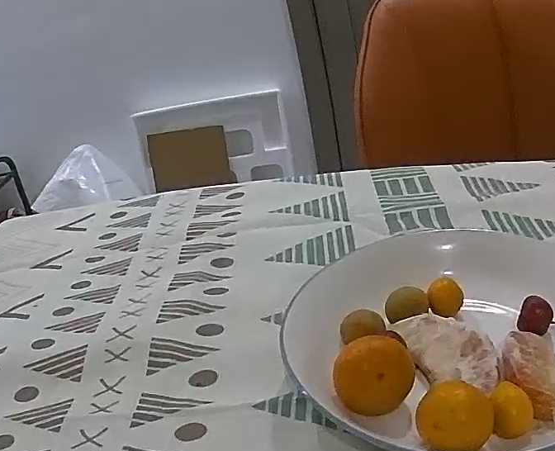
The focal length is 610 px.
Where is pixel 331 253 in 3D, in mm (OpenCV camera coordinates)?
(42, 21, 482)

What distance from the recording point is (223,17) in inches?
68.07

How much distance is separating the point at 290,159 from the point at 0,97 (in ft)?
3.184

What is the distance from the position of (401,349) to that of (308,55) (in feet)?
5.063

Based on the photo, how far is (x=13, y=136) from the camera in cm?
193.7

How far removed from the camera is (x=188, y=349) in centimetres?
39.7

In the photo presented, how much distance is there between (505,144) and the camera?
0.841 meters

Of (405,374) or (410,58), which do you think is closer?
(405,374)

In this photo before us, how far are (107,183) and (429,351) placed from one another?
5.089 feet

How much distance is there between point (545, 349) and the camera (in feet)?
1.051

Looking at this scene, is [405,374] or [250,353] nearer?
[405,374]

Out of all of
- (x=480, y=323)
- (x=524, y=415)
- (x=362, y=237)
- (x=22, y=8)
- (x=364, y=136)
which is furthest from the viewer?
(x=22, y=8)

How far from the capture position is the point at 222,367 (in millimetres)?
379

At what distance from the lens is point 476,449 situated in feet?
0.883

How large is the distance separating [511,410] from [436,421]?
0.042m

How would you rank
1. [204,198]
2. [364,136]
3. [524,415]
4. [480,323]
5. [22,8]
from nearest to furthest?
[524,415] < [480,323] < [204,198] < [364,136] < [22,8]

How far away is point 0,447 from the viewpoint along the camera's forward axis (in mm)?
335

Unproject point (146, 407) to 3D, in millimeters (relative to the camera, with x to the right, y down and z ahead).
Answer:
(-78, 110, 357)

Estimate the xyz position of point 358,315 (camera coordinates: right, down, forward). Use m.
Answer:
(0.049, 0.052, 0.363)

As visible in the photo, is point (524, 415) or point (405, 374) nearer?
point (524, 415)

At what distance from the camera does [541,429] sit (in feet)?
0.925

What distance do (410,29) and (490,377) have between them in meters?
0.608
